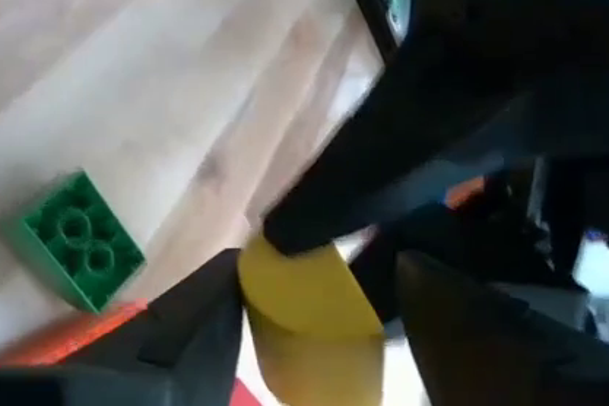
Input: Assuming the lens faces north, is the yellow block @ <316, 327> east or west of the green block @ <66, 235>?
1: east
2: west
Output: 1
Input: For which would a laser rangefinder at the camera measure a shorter light flight time: the yellow block @ <316, 327> or the green block @ <66, 235>?
1: the yellow block
2: the green block
Output: 1
Input: A rope from the camera is just long enough to reach the yellow block @ <316, 327>. Would it reach the green block @ <66, 235> too?
1: yes
2: no
Output: 2
